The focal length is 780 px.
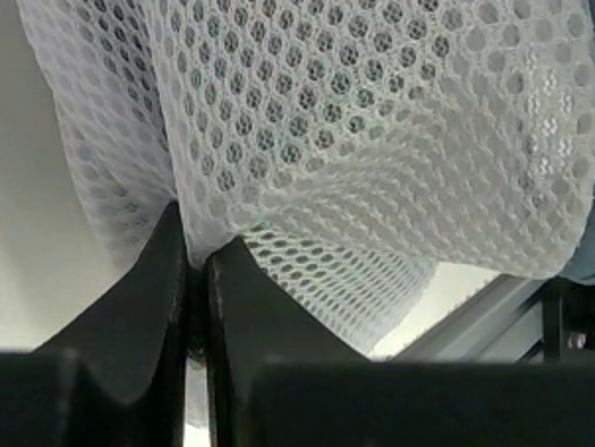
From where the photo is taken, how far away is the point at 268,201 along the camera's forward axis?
12.0 centimetres

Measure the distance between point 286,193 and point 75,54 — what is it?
52 mm

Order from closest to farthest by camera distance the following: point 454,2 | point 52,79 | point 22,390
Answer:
1. point 22,390
2. point 454,2
3. point 52,79

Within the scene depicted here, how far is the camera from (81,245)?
19.6cm

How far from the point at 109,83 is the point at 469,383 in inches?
4.57

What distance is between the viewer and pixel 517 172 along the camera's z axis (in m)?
0.124

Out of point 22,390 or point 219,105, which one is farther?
point 219,105

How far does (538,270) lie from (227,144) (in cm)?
5.8

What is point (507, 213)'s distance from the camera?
12.8 cm

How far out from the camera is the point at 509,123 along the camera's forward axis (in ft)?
0.396

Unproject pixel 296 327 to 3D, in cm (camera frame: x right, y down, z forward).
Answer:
(0.0, 1.2, 9.3)

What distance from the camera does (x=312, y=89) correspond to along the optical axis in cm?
11.7

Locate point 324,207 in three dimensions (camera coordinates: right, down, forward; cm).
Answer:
(0.4, -0.3, 12.9)

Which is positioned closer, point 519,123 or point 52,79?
point 519,123

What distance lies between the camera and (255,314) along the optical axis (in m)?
0.096

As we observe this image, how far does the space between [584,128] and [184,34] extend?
0.204ft

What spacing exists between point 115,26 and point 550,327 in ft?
1.185

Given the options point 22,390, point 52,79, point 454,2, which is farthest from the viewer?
point 52,79

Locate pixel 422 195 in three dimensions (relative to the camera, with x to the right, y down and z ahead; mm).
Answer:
(20, -5, 130)

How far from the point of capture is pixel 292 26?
11.7cm

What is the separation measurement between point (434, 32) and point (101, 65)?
0.061m

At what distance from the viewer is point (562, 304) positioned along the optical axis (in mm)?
438
